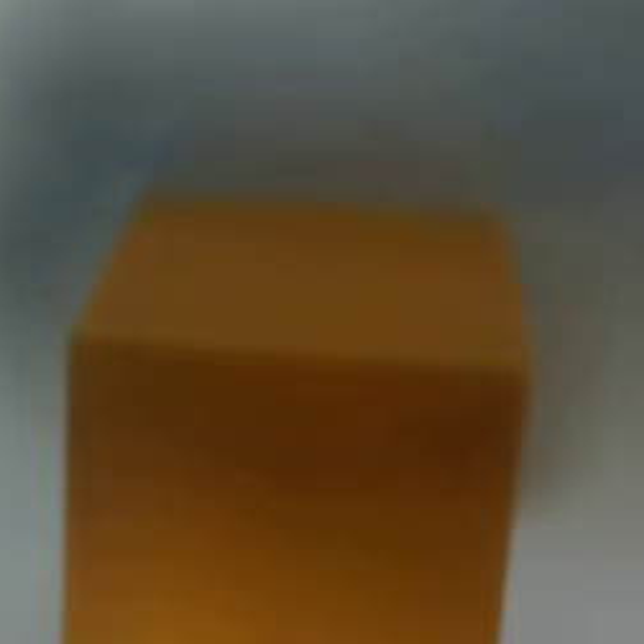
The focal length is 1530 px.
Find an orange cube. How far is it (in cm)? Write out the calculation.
Location: (297, 476)
Edges: (67, 441), (516, 493)
Apparent span = √((516 - 67)² + (493 - 441)²) = 452 px
Real span ≈ 4.0 cm
Distance = focal length × real span / apparent span = 1530 × 4.0 / 452 = 13.5 cm
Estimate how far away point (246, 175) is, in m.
0.167
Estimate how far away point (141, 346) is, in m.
0.135
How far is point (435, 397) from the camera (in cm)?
13.4
